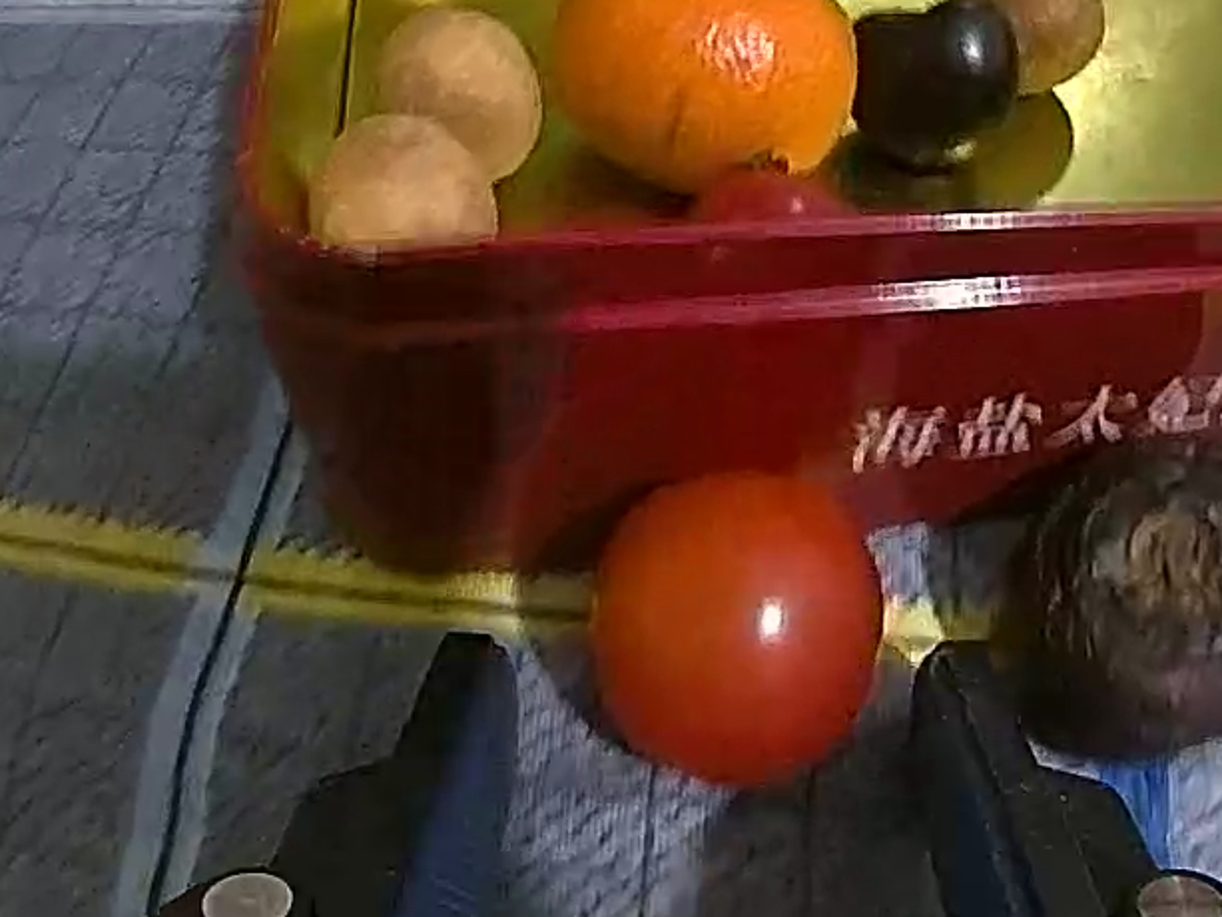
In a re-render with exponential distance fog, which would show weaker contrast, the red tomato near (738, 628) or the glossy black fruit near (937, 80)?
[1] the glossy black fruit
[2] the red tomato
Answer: [1]
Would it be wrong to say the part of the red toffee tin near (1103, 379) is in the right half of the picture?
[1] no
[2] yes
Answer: [1]
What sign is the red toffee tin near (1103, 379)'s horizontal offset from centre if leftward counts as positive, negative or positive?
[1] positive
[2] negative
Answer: [2]
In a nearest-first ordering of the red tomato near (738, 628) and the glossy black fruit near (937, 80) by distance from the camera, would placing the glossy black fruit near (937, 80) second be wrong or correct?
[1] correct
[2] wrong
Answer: [1]
